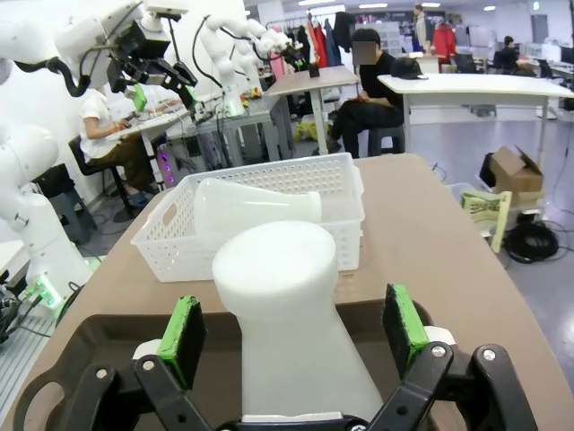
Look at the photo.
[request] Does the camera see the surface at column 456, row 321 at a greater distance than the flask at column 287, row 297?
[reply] yep
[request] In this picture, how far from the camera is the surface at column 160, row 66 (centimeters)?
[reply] approximately 44.0 cm
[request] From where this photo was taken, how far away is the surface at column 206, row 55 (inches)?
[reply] approximately 82.3 in
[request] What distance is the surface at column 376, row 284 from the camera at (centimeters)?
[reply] approximately 35.3 cm
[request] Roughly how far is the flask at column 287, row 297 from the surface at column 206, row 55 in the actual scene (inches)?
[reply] approximately 95.0 in
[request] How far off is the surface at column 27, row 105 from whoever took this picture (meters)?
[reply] approximately 1.930 m
